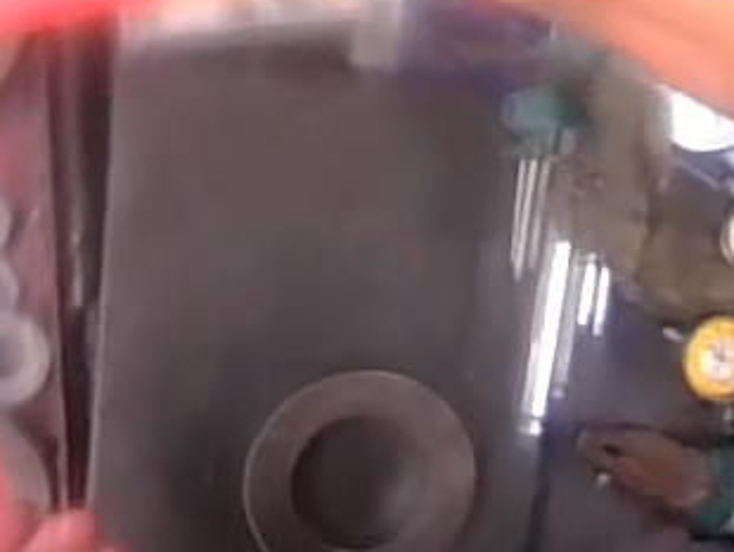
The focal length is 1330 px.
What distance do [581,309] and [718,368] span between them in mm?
78

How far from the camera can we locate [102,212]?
22.08 inches

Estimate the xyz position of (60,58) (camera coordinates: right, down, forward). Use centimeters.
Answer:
(-12.7, -9.0, 55.1)

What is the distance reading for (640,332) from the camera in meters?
0.632

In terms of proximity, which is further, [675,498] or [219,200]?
[675,498]

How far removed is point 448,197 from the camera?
0.575 meters

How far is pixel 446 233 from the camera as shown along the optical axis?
1.890 ft

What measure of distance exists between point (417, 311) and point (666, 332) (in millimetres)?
129

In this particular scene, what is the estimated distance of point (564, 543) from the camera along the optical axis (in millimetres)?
626

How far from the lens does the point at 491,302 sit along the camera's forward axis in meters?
0.580

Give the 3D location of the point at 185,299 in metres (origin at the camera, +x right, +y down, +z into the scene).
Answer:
(-0.076, 0.010, 0.562)

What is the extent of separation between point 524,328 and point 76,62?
0.724 ft

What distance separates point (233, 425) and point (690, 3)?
293mm

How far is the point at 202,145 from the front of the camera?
551 mm

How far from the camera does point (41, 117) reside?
0.558 m

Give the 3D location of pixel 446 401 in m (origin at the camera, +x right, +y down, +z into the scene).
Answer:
(0.035, 0.055, 0.584)

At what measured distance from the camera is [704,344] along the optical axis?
62.2cm

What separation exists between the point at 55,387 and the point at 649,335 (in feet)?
0.900

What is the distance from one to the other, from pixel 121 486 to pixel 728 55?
0.322m

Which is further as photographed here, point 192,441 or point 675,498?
point 675,498
